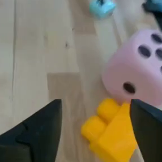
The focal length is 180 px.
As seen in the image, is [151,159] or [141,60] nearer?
[151,159]

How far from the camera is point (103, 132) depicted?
200 millimetres

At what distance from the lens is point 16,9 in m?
0.287

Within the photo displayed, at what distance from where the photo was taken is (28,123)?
0.074 metres

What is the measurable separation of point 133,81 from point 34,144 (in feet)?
0.543

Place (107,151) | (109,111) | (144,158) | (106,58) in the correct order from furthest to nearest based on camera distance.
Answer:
(106,58) > (109,111) > (107,151) > (144,158)

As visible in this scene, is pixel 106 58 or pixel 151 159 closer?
pixel 151 159

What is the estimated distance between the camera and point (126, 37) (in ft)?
1.065

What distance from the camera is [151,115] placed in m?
0.082

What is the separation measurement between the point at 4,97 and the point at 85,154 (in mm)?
116

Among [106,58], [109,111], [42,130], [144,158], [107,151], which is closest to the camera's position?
[42,130]

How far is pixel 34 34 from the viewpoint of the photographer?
0.274 meters

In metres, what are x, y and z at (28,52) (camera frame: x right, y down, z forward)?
(-0.074, -0.039, 0.255)

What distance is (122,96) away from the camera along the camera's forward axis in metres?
0.234

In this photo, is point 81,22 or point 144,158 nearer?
point 144,158

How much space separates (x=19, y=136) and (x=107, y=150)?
0.477ft

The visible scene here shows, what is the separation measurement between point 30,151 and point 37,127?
0.013m

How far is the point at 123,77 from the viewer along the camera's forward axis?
0.216 metres

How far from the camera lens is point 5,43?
0.829 ft

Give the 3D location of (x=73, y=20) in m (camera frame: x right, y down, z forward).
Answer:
(-0.013, -0.104, 0.309)

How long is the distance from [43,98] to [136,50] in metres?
0.125

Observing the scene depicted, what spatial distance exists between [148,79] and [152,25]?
0.214m

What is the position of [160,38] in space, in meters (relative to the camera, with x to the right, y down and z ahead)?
(0.098, -0.053, 0.223)
